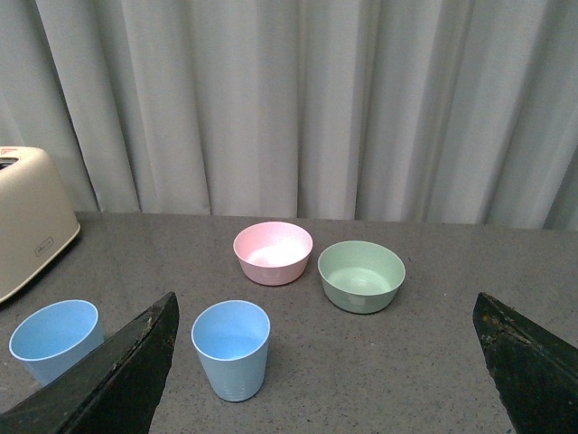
Query: Does pixel [193, 74] appear closer to the camera than pixel [209, 316] in this picture? True or false?
Result: False.
Query: Between pixel [209, 316] and pixel [342, 84], what's the distance?
Result: 408 mm.
Query: How far is pixel [483, 41] from me, looking through this camera?
Result: 558 mm.
Query: How far into the scene is pixel [300, 40], counting from the camera?
Result: 565 mm.
